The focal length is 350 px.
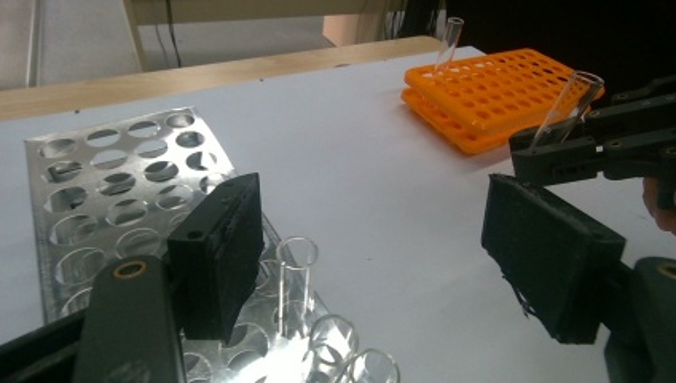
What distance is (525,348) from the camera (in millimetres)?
226

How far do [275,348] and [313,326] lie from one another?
1.7cm

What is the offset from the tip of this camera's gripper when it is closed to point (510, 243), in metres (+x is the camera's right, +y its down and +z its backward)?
(0.036, 0.007, 0.020)

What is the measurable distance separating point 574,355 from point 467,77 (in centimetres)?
30.2

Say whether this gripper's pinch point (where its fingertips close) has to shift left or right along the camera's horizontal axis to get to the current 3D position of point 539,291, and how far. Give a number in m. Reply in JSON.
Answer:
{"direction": "right", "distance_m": 0.038}

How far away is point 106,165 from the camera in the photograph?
0.649 feet

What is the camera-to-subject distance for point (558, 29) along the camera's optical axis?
3.275ft

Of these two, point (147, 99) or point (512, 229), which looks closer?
point (512, 229)

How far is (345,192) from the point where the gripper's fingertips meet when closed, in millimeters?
197

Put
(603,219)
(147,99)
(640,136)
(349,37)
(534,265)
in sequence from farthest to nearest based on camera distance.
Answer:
(349,37), (147,99), (603,219), (640,136), (534,265)

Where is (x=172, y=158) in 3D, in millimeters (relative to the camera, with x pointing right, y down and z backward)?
(-98, -19, -208)

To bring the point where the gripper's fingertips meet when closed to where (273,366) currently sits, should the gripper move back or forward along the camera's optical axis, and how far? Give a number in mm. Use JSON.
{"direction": "forward", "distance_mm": 20}

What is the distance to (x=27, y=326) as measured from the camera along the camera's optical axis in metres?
0.199

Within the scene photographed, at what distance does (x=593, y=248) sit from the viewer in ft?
0.223

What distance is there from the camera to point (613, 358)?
67 mm

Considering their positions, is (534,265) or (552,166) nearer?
(534,265)

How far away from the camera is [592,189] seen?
359 millimetres

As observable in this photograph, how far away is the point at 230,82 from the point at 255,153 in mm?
178

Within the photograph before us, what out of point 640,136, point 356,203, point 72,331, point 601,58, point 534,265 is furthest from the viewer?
point 601,58

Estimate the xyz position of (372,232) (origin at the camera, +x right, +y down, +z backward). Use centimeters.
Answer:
(2.9, 3.4, -28.1)

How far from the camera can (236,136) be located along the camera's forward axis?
347mm

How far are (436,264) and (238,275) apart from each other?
21.2 cm

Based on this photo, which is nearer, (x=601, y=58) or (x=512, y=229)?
(x=512, y=229)

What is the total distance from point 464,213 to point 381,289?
0.117 meters

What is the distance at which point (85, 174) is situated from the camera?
191 millimetres

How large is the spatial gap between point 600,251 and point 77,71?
211.5 centimetres

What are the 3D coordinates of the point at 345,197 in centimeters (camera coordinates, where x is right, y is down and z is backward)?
(0.8, 0.6, -30.5)
